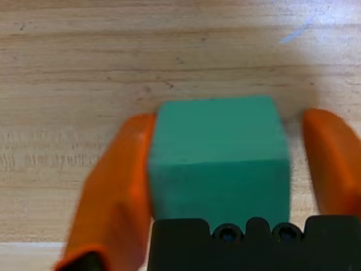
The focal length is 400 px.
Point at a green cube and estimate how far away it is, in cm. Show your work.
Location: (218, 163)
Edge pixels: (148, 169), (289, 159)
Apparent size = sqrt((289 - 148)^2 + (169 - 159)^2) = 141 px
Actual size ≈ 3.9 cm
Depth = focal length * actual size / apparent size = 400 * 3.9 / 141 = 11.1 cm
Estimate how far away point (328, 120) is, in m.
0.128
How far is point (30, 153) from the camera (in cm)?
15.8
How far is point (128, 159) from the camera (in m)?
0.113
